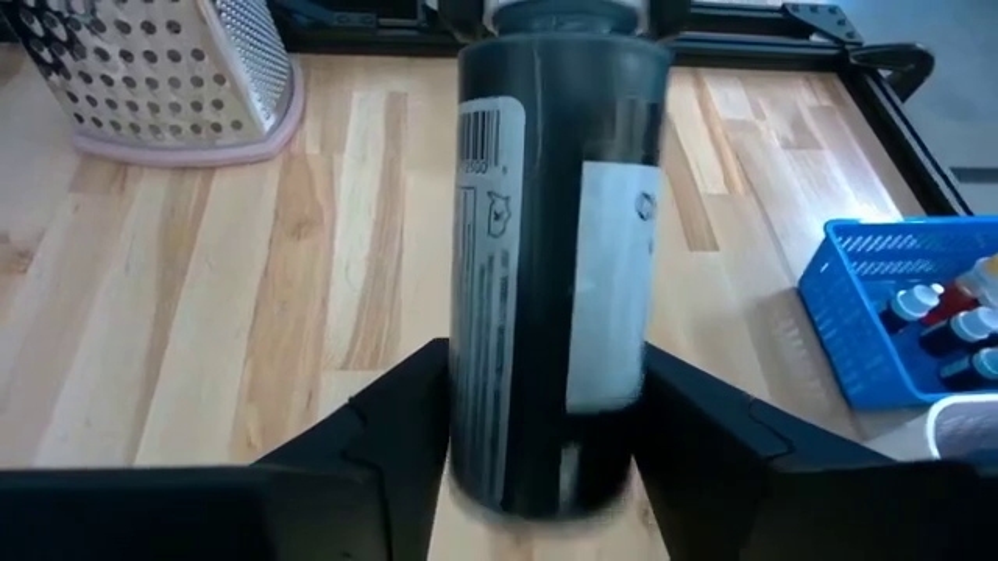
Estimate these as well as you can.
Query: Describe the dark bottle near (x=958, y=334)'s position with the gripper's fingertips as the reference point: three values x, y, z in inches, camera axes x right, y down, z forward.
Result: [10.7, 0.6, 7.8]
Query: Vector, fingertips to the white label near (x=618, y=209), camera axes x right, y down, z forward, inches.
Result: [0.3, -1.1, -1.3]
